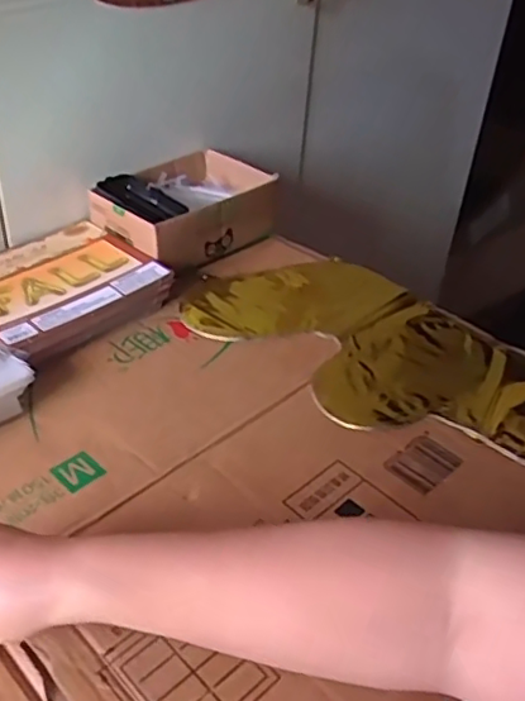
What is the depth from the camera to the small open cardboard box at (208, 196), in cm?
83.3
